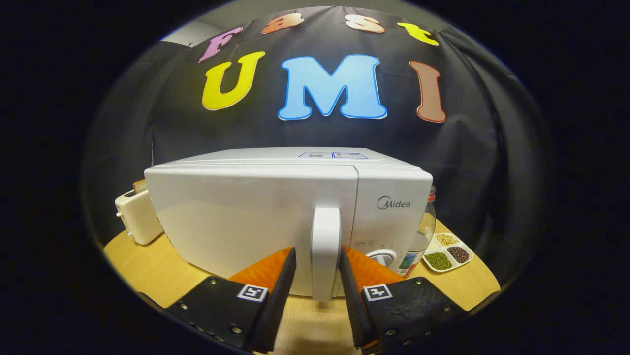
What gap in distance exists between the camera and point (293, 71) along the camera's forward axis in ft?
1.36

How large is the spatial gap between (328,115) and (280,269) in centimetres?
48.0

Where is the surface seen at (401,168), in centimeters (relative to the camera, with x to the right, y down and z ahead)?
(7.3, -1.5, 12.9)

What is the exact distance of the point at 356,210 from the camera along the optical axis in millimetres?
126

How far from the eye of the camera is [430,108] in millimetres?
396

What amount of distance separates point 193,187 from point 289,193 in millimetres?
102

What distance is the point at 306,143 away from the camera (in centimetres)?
49.6

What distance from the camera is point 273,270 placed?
9.3 cm

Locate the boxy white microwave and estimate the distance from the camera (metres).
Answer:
[256, 212], 0.128 metres

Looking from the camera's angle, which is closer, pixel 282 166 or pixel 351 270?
pixel 351 270

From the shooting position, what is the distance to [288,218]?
5.03 inches

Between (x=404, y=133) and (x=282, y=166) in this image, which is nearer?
(x=282, y=166)

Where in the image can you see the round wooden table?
(147, 266)

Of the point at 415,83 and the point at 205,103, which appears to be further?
the point at 205,103

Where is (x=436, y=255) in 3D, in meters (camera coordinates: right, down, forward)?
(0.278, 0.193, 0.269)

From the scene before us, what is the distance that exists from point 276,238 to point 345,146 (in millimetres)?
413

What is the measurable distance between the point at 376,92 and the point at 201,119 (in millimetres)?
687

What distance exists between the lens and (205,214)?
0.443ft

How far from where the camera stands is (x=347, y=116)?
44.9 cm
